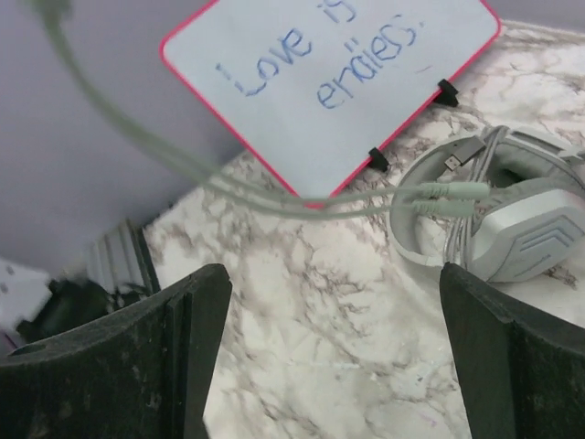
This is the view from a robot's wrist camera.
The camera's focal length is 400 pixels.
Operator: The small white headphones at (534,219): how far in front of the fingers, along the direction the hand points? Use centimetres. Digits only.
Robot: 12.7
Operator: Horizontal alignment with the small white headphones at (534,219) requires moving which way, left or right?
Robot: right
